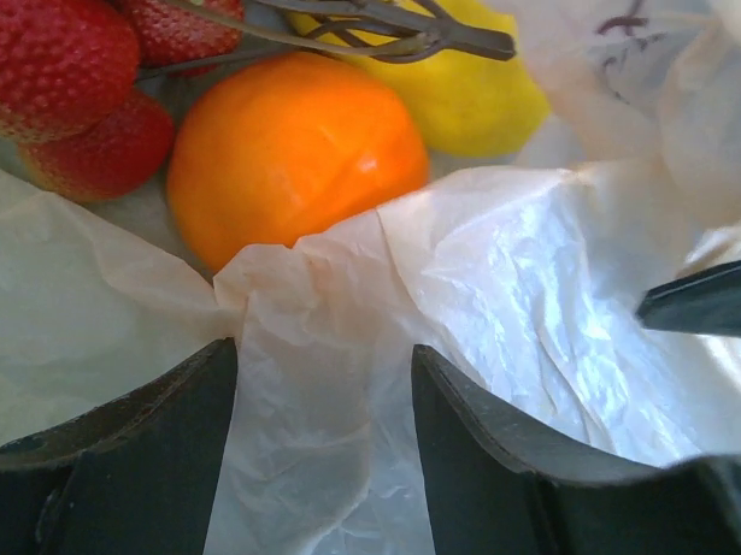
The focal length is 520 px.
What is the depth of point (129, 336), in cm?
15.2
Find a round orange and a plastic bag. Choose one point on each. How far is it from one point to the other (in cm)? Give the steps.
Round orange: at (298, 151), depth: about 14.3 cm
Plastic bag: at (17, 310), depth: about 14.8 cm
Difference across the image: about 9.2 cm
Depth difference = 14.8 - 14.3 = 0.5 cm
Distance = sqrt(difference across the image^2 + depth difference^2) = sqrt(9.2^2 + 0.5^2) = 9.2 cm
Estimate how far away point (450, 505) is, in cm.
9.6
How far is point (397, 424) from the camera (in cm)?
14.3
